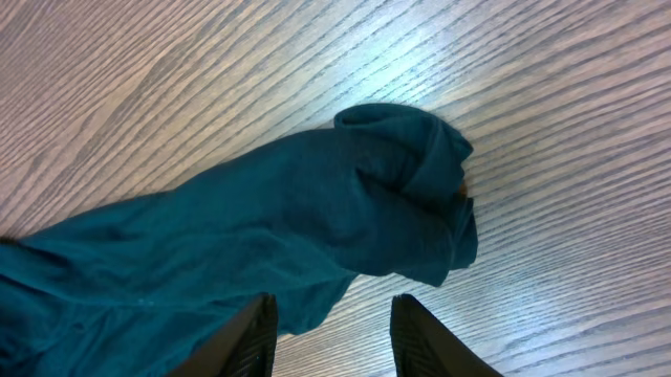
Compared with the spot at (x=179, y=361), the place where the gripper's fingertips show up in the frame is higher.
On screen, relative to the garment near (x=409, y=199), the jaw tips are lower.
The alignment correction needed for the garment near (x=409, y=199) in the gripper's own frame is 2 in to the right and 1 in down.
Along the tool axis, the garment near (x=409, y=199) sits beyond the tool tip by 5 in.
